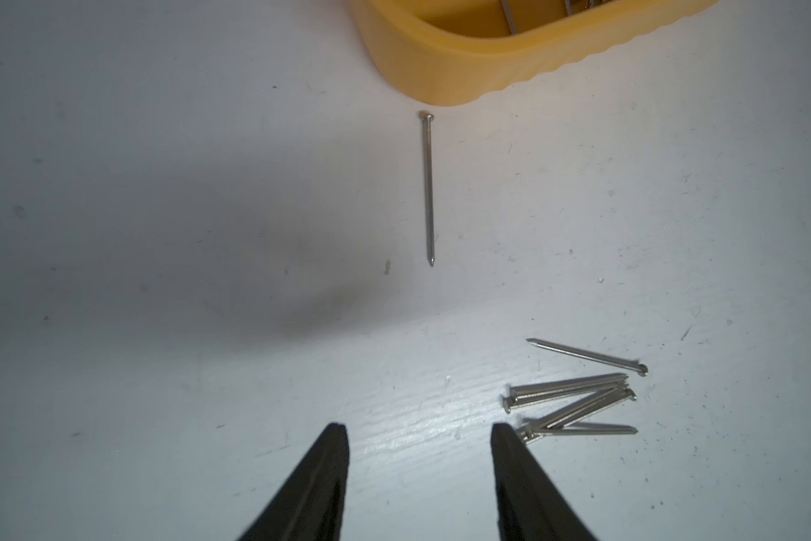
1. how far forward along the gripper's pointing direction is the single nail relative to the finger tips
Measure in centimetres. Use a full sentence.
Only counting the approach direction, the single nail is forward of the fingertip plane by 10.2 cm.
2. how much to nudge the hand left or right for the single nail
Measure in centimetres. Use a full sentence.
In the left-right direction, the single nail is displaced from the claw by 0.3 cm to the right.
